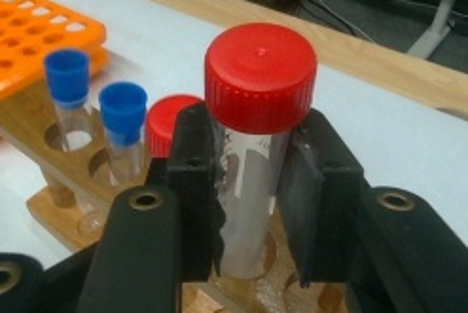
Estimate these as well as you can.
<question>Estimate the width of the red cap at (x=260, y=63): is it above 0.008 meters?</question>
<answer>yes</answer>
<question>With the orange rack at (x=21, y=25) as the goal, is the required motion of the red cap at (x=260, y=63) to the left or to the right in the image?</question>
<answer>left</answer>
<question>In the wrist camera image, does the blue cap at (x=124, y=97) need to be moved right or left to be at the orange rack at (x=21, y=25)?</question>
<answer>left</answer>
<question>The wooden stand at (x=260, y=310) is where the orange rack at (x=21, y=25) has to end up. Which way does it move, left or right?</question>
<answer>right</answer>
